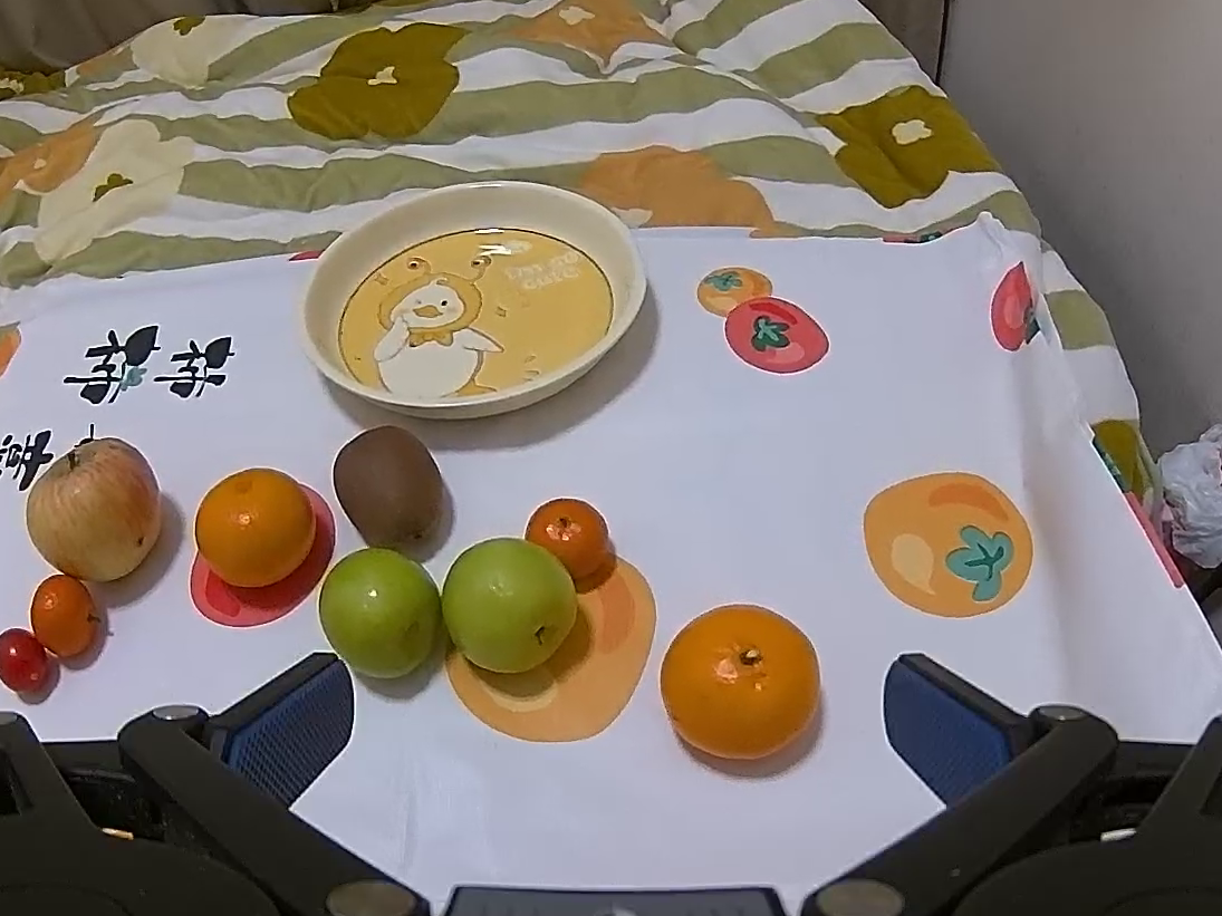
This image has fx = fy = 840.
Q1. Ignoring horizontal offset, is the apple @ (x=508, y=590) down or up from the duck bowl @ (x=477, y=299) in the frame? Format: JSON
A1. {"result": "down"}

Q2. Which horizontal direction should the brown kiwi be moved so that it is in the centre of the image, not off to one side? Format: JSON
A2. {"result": "right"}

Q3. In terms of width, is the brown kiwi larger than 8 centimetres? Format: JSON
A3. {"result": false}

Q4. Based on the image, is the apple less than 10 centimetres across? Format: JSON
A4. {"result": true}

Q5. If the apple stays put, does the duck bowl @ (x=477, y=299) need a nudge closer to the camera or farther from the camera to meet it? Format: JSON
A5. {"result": "closer"}

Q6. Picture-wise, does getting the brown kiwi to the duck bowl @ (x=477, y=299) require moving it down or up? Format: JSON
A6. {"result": "up"}

